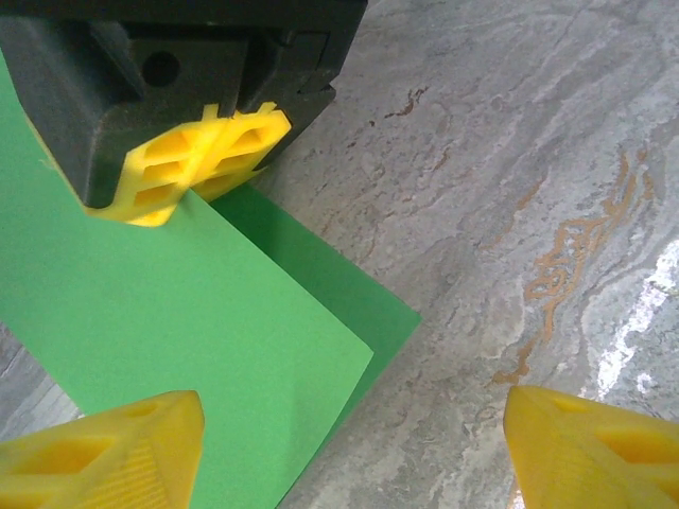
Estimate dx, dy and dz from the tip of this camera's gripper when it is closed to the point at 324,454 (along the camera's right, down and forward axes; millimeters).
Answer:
(-8, 29, 40)

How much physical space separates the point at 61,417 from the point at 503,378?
0.530ft

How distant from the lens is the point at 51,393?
0.16 m

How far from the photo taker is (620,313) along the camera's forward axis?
11.6cm

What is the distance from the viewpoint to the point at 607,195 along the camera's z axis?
0.12 metres

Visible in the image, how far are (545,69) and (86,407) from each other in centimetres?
18.3

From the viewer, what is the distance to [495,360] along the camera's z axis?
123mm

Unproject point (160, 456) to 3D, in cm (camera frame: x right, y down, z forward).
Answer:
(-3.4, 3.7, 7.6)

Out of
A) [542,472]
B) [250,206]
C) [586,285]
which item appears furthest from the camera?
[250,206]

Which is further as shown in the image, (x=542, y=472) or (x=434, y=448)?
(x=434, y=448)

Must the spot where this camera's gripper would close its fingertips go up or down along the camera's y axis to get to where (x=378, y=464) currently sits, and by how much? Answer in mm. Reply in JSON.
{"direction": "down", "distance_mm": 30}

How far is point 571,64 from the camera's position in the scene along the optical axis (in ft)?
0.40

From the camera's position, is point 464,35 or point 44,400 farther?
point 44,400

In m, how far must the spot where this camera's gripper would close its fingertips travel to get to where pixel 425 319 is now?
0.04

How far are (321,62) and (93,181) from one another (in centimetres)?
4.9

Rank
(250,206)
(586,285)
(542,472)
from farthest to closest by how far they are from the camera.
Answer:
(250,206) → (586,285) → (542,472)

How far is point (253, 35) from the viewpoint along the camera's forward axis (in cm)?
6.8

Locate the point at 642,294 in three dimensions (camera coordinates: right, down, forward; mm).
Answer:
(83, 11, 115)

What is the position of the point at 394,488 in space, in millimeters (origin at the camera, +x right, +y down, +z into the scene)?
(15, 72, 127)

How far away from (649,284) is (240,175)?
12.1 centimetres

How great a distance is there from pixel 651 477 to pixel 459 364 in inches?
2.71

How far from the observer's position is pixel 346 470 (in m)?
0.13

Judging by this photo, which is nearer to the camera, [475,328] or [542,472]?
[542,472]

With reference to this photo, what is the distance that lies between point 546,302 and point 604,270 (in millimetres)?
18

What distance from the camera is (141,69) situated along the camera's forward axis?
0.06m

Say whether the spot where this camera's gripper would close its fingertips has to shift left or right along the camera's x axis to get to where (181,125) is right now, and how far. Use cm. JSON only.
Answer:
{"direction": "left", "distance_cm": 3.0}

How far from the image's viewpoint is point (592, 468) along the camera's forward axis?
62 millimetres
